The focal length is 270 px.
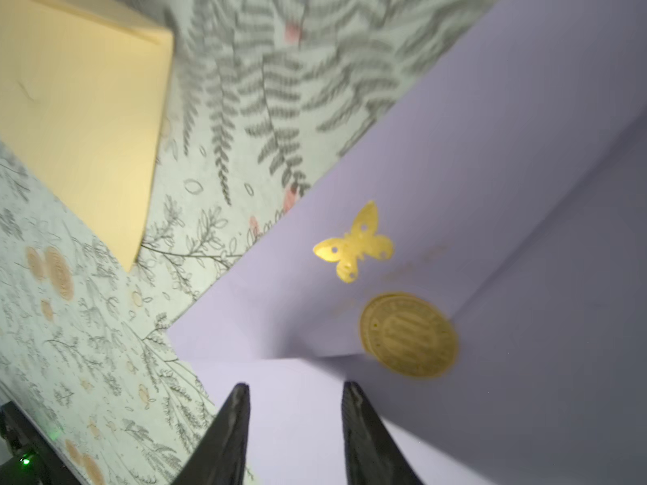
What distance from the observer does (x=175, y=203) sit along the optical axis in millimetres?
116

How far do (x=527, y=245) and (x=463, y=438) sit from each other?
0.06 meters

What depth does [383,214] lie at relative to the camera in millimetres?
82

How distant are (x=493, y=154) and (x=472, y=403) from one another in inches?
2.59

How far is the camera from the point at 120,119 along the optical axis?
117 millimetres

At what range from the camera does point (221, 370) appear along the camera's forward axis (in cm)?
12.9

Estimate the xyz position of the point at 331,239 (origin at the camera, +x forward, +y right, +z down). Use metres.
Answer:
(0.090, 0.002, -0.001)

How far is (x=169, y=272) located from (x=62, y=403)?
25.0cm

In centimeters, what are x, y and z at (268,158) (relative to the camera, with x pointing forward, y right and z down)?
(9.3, -2.0, -2.7)

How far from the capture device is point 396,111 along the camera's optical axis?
0.246 ft

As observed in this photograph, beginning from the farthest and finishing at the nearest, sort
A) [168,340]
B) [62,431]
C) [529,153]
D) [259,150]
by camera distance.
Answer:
[62,431] → [168,340] → [259,150] → [529,153]

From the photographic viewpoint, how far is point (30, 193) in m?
0.17

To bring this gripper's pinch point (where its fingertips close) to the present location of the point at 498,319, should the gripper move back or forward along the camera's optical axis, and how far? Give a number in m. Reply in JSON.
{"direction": "back", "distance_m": 0.018}

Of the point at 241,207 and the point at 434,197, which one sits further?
the point at 241,207

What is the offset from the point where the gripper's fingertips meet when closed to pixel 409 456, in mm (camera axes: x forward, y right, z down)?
(2, 38, 18)

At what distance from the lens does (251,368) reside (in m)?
0.12

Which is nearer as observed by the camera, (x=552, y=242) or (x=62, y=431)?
(x=552, y=242)

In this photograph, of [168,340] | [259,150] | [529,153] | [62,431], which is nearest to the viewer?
[529,153]

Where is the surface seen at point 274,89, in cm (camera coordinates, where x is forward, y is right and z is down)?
(8.6, -1.6, -4.6)

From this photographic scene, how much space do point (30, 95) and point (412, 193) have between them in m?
0.22

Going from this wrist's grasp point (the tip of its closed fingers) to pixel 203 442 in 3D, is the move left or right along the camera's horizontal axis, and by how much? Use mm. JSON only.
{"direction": "left", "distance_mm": 20}

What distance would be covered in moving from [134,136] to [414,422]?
0.512ft

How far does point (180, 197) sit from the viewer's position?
114 millimetres

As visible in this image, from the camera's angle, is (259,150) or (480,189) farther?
(259,150)

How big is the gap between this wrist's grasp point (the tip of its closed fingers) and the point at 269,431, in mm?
47

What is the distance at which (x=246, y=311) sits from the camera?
0.371ft

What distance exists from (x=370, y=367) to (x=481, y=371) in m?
0.03
